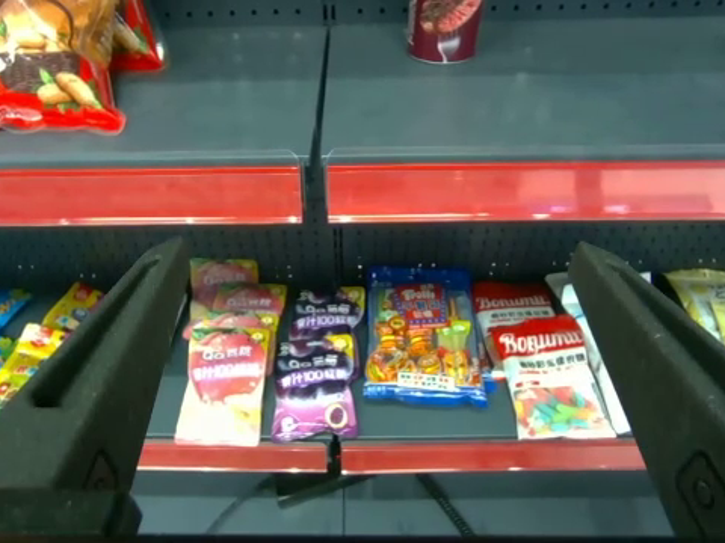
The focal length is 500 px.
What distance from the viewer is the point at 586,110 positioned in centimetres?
38.6

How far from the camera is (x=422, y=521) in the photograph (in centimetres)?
87.9

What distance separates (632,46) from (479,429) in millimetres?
448

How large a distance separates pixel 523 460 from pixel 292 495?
1.543ft

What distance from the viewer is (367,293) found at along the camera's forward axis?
29.18 inches

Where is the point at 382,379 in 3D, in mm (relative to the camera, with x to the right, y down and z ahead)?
(24, 139, 629)

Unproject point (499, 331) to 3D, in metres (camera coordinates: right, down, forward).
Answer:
(0.185, 0.083, 0.683)

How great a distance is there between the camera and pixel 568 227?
74.1 centimetres

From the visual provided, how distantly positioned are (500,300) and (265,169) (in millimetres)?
505

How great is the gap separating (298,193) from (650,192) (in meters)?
0.239

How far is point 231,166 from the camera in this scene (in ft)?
1.096

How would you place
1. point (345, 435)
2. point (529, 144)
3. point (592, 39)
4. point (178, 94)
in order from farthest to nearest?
point (345, 435), point (592, 39), point (178, 94), point (529, 144)

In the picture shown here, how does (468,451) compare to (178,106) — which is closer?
(178,106)

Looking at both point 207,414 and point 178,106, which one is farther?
point 207,414

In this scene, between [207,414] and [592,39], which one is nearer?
[592,39]

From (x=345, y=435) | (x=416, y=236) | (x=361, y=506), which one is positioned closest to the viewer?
(x=345, y=435)

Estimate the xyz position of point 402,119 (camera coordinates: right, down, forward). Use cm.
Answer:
(2.9, -11.4, 37.6)

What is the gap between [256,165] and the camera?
33.4 centimetres

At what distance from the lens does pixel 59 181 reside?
13.53 inches

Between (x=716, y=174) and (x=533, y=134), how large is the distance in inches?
4.74

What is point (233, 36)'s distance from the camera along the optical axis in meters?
0.520

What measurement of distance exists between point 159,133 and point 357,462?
1.448 ft

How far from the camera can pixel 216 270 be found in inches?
30.29
